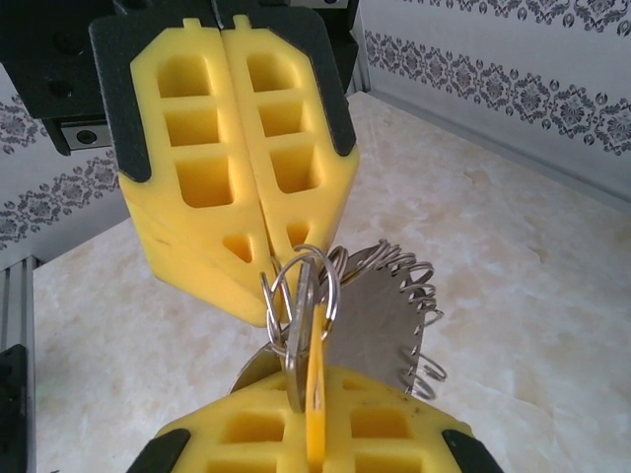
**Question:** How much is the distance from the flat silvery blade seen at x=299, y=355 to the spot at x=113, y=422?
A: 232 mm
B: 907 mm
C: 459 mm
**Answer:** C

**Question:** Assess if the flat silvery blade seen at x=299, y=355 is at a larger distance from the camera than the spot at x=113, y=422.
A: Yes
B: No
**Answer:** B

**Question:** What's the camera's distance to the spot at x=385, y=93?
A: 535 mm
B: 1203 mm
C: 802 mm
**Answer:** C

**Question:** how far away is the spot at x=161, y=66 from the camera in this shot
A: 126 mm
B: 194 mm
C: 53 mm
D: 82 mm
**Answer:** D

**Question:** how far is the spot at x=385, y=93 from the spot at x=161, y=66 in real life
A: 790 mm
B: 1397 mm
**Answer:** A

